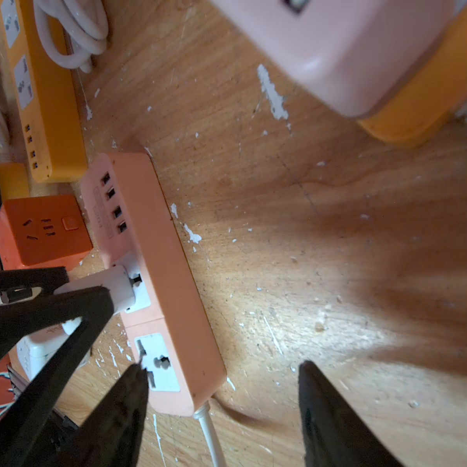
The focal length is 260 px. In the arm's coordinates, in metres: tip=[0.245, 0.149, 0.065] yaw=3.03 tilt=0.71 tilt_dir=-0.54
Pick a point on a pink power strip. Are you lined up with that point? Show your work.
Pink power strip: at (167, 326)
Where the gripper would land if it went straight down: (286, 316)
Gap right in the image ≈ -0.060 m
Gap up in the image ≈ -0.015 m
Image right, in the arm's axes = (cos(yaw), sin(yaw)) = (cos(3.03), sin(3.03)) = (-0.994, 0.111)
Image up, in the arm's axes = (-sin(yaw), cos(yaw)) = (-0.111, -0.994)
Move = gap right · image right + gap up · image up = -0.060 · (-0.994, 0.111) + (-0.015) · (-0.111, -0.994) = (0.061, 0.008) m
Target = tip + move = (0.245, 0.149) + (0.061, 0.008) = (0.306, 0.157) m
Length of the move = √(0.061² + 0.008²) = 0.062 m
Lined up (within 0.02 m)? 0.062 ≥ 0.02, so no
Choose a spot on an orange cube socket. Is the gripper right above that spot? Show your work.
Orange cube socket: at (40, 232)
Where the gripper would land if it went straight down: (286, 316)
Gap right in the image ≈ -0.214 m
Gap up in the image ≈ 0.019 m
Image right, in the arm's axes = (cos(yaw), sin(yaw)) = (cos(3.03), sin(3.03)) = (-0.994, 0.111)
Image up, in the arm's axes = (-sin(yaw), cos(yaw)) = (-0.111, -0.994)
Move = gap right · image right + gap up · image up = -0.214 · (-0.994, 0.111) + 0.019 · (-0.111, -0.994) = (0.211, -0.043) m
Target = tip + move = (0.245, 0.149) + (0.211, -0.043) = (0.456, 0.106) m
Length of the move = √(0.211² + (-0.043)²) = 0.215 m
Lined up (within 0.02 m)? 0.215 ≥ 0.02, so no
